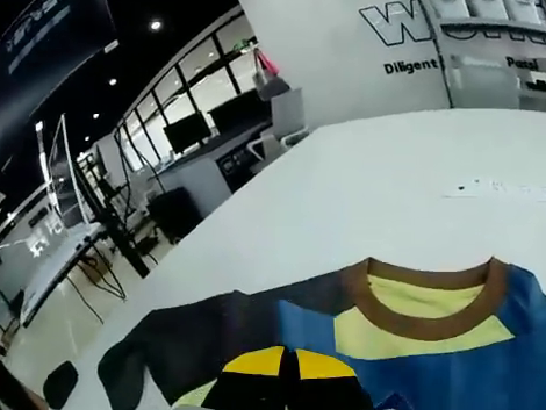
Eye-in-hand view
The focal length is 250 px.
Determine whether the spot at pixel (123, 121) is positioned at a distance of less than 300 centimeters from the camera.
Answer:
nope
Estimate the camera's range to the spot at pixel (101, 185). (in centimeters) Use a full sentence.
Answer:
The estimated depth of the spot at pixel (101, 185) from the camera is 247.0 centimeters.
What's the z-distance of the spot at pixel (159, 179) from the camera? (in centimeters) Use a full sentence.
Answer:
From the viewpoint of this photo, the spot at pixel (159, 179) is 248.1 centimeters away.
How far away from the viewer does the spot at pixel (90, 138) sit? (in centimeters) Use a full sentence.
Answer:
In camera coordinates, the spot at pixel (90, 138) has a depth of 450.9 centimeters.
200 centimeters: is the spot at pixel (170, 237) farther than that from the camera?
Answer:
yep
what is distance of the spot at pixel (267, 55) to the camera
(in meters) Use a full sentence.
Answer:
The camera is separated from the spot at pixel (267, 55) by 2.337 meters.
